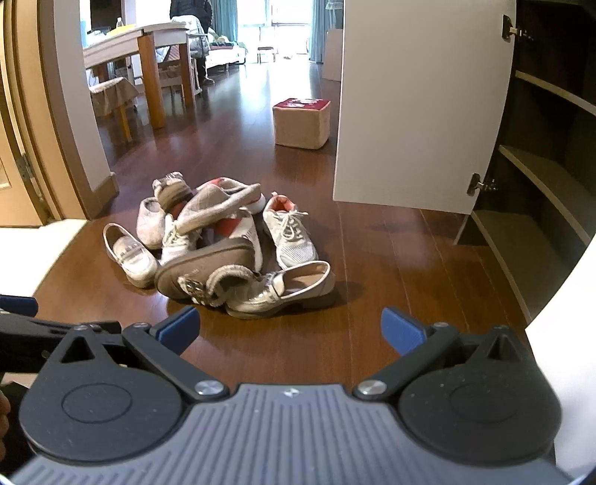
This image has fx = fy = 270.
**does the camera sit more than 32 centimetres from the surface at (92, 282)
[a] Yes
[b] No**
[a]

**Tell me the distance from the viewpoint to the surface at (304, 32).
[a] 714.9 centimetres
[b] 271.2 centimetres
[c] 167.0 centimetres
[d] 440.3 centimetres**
[d]

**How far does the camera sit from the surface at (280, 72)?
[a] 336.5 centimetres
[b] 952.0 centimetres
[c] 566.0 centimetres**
[a]

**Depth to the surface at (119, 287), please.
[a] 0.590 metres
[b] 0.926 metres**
[a]

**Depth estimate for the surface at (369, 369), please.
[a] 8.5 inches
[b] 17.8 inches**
[b]

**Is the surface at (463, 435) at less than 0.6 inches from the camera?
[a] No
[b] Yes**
[a]

